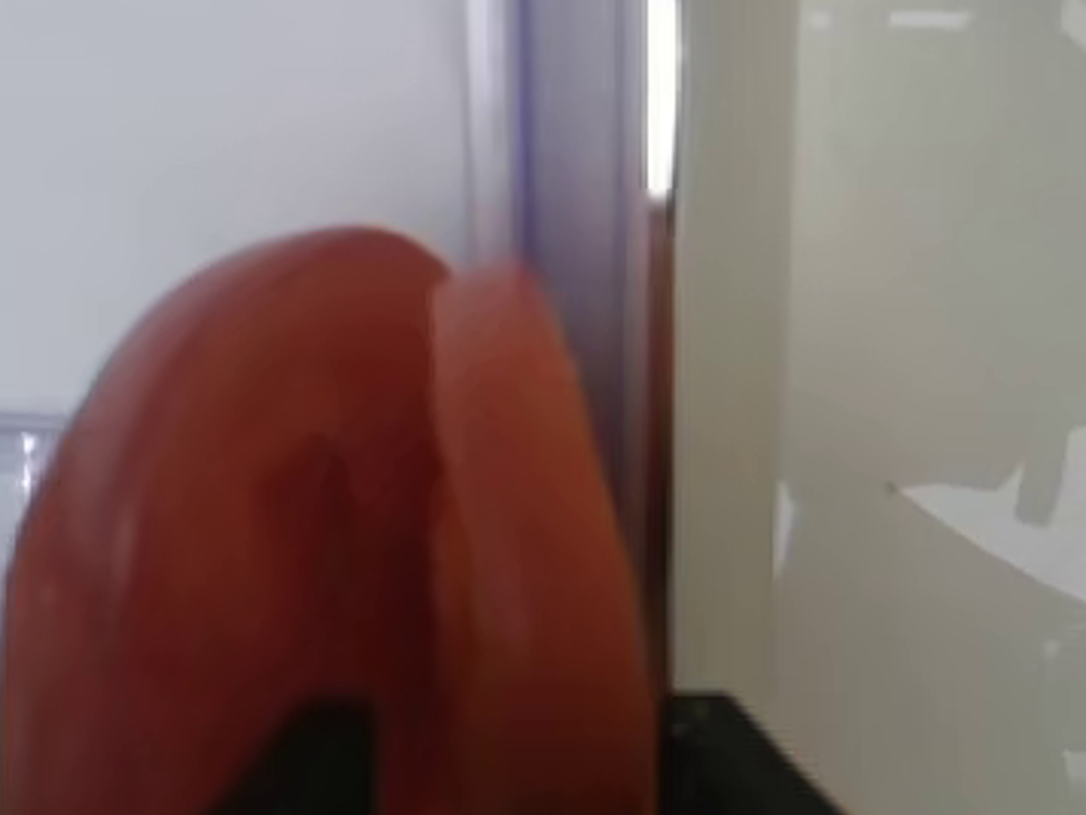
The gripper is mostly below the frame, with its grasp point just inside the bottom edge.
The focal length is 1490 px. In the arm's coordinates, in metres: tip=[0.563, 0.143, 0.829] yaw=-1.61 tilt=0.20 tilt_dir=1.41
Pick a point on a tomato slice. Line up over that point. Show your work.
Tomato slice: pixel (539, 591)
Where the gripper would land: (518, 802)
Gap right in the image ≈ 0.004 m
Gap up in the image ≈ 0.025 m
Image right, in the arm's axes = (cos(yaw), sin(yaw)) = (cos(-1.61), sin(-1.61)) = (-0.039, -0.999)
Image up, in the arm's axes = (-sin(yaw), cos(yaw)) = (0.999, -0.039)
Move = gap right * image right + gap up * image up = 0.004 * (-0.039, -0.999) + 0.025 * (0.999, -0.039) = (0.025, -0.005) m
Goal = tip + move = (0.563, 0.143) + (0.025, -0.005) = (0.588, 0.138) m
Distance to move = sqrt(0.025^2 + (-0.005)^2) = 0.025 m
Lined up before the move (within 0.02 m)? 0.025 >= 0.02, so no
